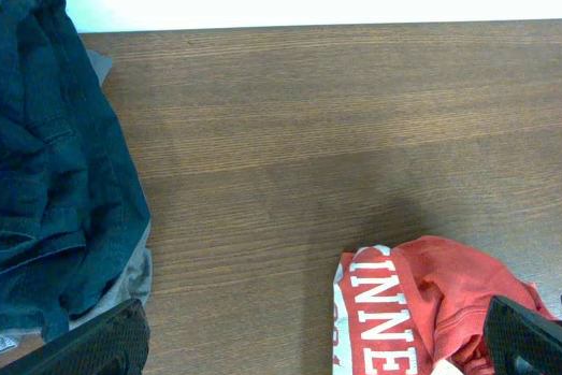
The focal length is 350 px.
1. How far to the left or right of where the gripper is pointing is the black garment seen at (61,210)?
left by 0.172 m
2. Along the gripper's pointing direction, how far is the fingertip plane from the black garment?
~0.132 m
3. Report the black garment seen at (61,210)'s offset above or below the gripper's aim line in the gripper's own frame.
down by 0.040 m
